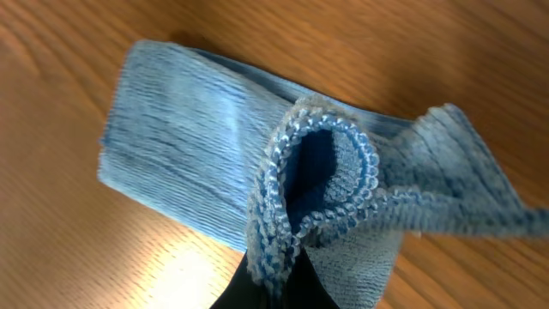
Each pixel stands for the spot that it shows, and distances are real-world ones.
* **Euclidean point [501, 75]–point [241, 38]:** 168 millimetres
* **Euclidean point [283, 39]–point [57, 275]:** 235 millimetres
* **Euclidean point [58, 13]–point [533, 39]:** 329 millimetres
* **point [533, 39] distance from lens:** 170 millimetres
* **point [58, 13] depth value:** 211 millimetres
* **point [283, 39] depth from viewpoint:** 189 millimetres
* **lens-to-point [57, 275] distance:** 202 millimetres
